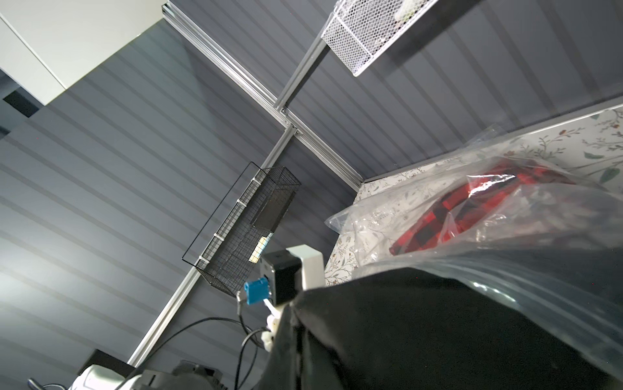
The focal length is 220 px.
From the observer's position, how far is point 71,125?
0.595 meters

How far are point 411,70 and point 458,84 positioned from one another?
0.347ft

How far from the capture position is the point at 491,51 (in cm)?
42.4

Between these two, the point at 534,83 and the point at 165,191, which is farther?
the point at 165,191

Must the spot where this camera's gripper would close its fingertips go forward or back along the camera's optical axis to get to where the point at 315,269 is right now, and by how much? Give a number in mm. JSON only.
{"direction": "forward", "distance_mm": 72}

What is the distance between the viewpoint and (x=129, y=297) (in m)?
0.587

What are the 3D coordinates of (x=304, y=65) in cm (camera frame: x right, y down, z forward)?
(0.9, -34.4, 64.2)

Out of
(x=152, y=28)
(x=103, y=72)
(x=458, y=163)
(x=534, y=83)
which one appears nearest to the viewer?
(x=534, y=83)

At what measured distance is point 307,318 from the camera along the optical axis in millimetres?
79

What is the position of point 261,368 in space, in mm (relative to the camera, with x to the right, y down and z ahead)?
(-127, 514, 681)

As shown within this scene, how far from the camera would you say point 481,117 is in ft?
1.719

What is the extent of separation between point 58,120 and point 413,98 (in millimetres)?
947

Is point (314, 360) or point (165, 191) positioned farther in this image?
point (165, 191)

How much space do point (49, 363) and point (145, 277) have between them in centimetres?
23.7

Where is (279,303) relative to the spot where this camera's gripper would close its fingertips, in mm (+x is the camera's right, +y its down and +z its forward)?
(-17, 24, 61)

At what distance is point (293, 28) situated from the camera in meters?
0.590

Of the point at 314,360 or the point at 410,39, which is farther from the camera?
the point at 410,39

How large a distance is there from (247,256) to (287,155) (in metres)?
0.383

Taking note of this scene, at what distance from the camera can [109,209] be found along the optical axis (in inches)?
23.63

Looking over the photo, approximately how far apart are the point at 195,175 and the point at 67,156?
0.311 m

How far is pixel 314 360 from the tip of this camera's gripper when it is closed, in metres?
0.034

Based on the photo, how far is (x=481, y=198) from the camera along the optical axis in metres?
0.374

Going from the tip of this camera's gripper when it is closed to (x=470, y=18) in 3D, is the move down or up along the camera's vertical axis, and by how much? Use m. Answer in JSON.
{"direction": "up", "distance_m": 0.348}

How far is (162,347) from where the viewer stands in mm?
596

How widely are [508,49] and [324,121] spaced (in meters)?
0.490

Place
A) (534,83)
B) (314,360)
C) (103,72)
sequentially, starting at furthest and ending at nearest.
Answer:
(103,72)
(534,83)
(314,360)

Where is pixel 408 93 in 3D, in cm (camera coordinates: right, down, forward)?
(27.7, -23.7, 56.5)
